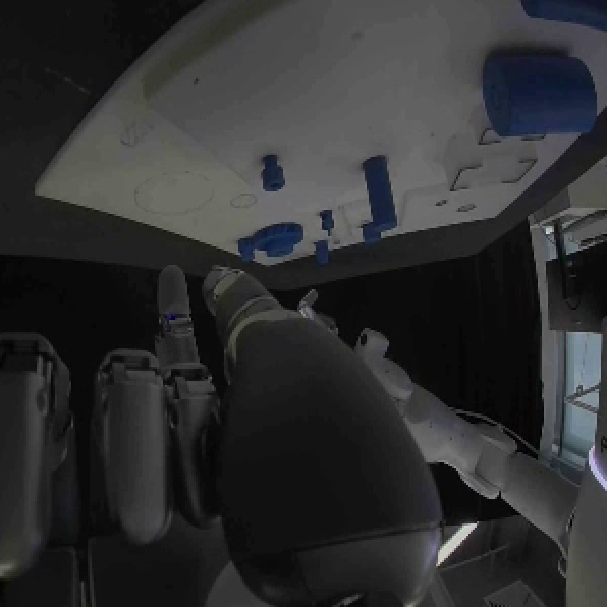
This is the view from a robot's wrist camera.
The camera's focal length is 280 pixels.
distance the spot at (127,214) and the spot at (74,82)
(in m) 0.123m
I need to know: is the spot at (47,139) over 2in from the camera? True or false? true
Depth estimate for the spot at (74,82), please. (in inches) 3.1in
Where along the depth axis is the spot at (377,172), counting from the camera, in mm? 174mm
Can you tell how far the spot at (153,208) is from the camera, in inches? 7.8in
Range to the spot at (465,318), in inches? 52.1in
